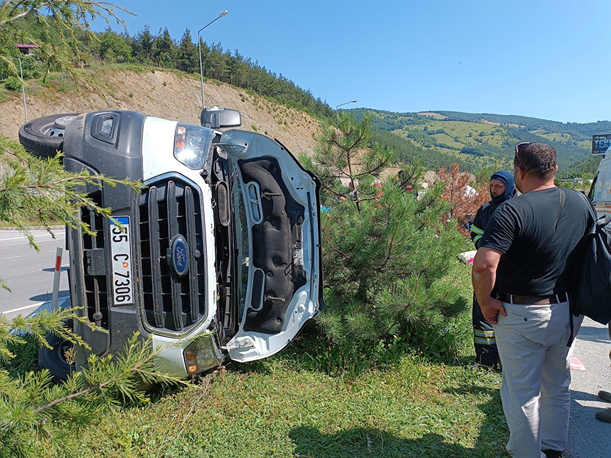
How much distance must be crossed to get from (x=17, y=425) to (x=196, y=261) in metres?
1.86

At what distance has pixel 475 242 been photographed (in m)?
3.87

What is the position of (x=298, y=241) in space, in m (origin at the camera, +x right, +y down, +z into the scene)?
(-0.07, 0.12, 3.76)

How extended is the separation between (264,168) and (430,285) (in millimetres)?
1918

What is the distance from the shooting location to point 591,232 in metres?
2.49

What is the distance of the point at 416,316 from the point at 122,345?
8.08 feet

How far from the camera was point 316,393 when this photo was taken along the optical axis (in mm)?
3516

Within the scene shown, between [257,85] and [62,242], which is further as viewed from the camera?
[257,85]

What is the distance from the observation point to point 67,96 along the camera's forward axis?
120 feet

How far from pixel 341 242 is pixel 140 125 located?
83.2 inches

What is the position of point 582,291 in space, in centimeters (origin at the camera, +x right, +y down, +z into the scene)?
(166, 38, 243)

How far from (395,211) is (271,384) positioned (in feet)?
6.31

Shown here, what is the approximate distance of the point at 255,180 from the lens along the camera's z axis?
12.4ft

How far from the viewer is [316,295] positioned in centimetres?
369

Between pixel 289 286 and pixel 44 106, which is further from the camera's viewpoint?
pixel 44 106

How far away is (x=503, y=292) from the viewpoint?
8.36 feet

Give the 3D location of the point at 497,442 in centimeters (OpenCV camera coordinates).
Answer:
(135, 151, 287)

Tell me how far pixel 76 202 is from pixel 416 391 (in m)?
3.19

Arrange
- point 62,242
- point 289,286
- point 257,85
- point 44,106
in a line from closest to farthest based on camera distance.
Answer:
point 289,286
point 62,242
point 44,106
point 257,85

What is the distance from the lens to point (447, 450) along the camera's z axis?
279 centimetres

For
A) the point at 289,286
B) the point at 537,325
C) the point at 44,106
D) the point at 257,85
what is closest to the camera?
the point at 537,325

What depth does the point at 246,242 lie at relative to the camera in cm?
387
